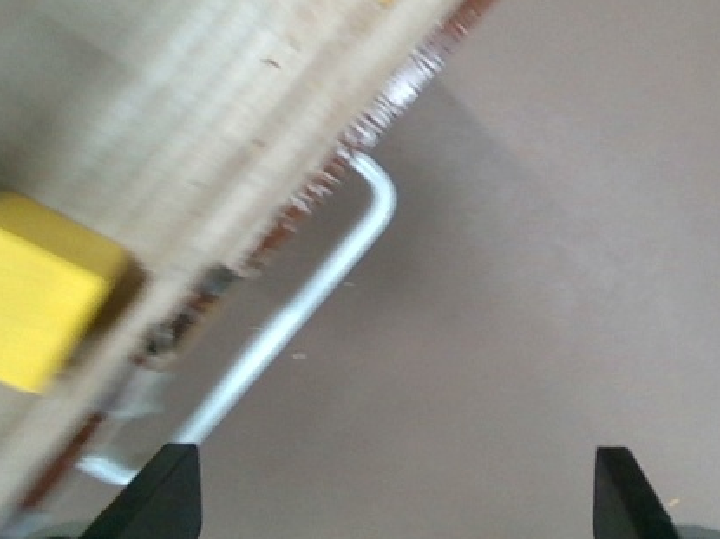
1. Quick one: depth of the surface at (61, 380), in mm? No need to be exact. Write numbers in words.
Two hundred fifty-six millimetres
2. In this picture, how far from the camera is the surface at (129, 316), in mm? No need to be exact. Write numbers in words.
Two hundred fifty-four millimetres
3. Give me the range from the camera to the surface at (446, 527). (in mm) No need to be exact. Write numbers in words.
Four hundred seventy-nine millimetres
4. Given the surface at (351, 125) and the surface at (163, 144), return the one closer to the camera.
The surface at (351, 125)
